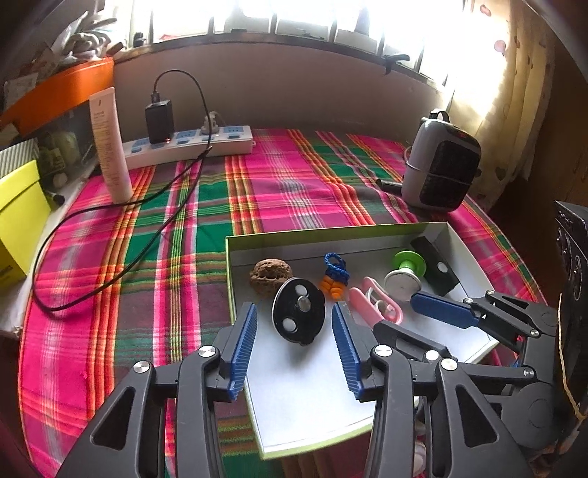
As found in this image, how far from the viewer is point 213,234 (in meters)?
0.208

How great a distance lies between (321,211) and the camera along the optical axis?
25.1 centimetres

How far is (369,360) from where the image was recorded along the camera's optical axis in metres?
0.070

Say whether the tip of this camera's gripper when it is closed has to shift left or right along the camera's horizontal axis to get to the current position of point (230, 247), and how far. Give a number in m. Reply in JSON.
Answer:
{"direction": "left", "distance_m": 0.048}

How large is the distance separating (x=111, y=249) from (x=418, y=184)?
36.9 cm

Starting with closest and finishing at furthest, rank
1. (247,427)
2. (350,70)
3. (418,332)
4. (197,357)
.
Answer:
(197,357) < (247,427) < (418,332) < (350,70)

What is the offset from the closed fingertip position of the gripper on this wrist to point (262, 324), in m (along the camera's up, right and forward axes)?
(-0.019, -0.023, 0.026)

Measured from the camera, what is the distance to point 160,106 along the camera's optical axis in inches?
9.71

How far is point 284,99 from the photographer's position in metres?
0.439

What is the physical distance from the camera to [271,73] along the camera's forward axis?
389 millimetres

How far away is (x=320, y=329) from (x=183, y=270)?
0.400 feet

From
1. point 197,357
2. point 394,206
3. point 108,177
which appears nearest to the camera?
point 197,357

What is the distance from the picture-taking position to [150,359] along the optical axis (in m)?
0.124

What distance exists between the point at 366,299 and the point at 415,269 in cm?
6.2

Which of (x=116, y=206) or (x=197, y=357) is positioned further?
(x=116, y=206)

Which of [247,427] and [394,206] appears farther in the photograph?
[394,206]

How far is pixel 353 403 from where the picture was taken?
12.4cm

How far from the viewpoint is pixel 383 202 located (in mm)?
285

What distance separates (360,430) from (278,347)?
3.11 inches

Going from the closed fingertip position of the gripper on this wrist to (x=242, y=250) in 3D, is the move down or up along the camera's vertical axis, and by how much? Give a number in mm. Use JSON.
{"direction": "up", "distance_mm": 34}

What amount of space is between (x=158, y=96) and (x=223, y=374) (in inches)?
15.24

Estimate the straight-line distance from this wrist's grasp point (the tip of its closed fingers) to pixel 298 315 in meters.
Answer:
0.016

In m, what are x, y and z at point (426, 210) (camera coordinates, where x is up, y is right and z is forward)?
(0.059, 0.197, 0.293)

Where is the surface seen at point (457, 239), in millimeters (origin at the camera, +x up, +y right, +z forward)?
(11, 184, 207)

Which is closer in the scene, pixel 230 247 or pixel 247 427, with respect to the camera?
pixel 247 427

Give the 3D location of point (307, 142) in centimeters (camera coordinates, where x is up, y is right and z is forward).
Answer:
(20.3, 2.6, 39.5)

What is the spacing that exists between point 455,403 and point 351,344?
0.153ft
